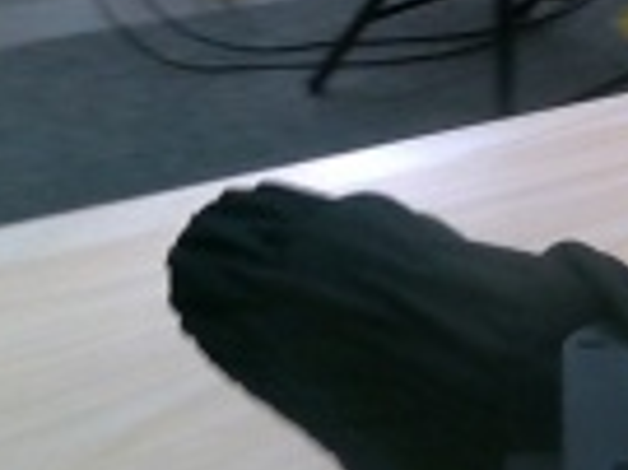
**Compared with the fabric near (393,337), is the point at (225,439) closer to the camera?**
no

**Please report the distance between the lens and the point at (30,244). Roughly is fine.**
0.42 meters

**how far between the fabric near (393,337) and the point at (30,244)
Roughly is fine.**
0.32 meters

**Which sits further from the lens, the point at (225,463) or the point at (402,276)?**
the point at (225,463)

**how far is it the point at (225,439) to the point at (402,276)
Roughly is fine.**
0.25 meters

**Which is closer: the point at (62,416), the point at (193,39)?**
the point at (62,416)

